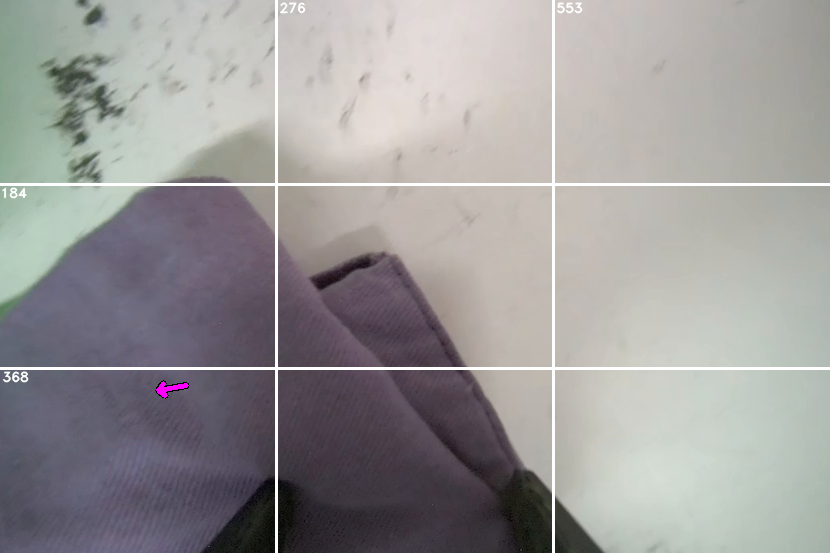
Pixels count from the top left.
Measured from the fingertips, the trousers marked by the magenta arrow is 7.5 centimeters away.
